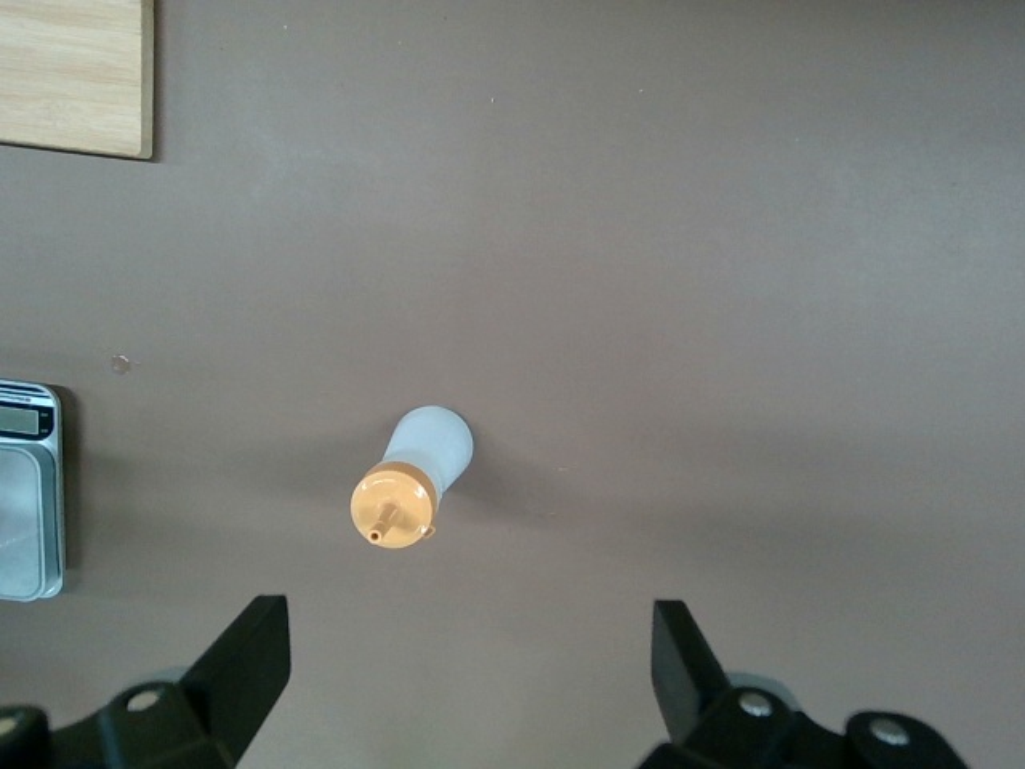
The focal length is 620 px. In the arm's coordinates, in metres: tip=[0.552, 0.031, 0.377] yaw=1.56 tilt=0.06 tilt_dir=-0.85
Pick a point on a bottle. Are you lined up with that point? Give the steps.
Bottle: pixel (428, 452)
Where the gripper would land: (520, 386)
Error right in the picture: about -0.064 m
Error up in the picture: about -0.032 m
Picture right, in the arm's axes = (cos(yaw), sin(yaw)) = (cos(1.56), sin(1.56)) = (0.011, 1.000)
Picture up, in the arm's axes = (-sin(yaw), cos(yaw)) = (-1.000, 0.011)
Move = error right * picture right + error up * picture up = -0.064 * (0.011, 1.000) + (-0.032) * (-1.000, 0.011) = (0.031, -0.064) m
Target = tip + move = (0.552, 0.031) + (0.031, -0.064) = (0.583, -0.033) m
Length of the move = sqrt(0.031^2 + (-0.064)^2) = 0.071 m
Lined up (within 0.02 m)? 0.071 >= 0.02, so no
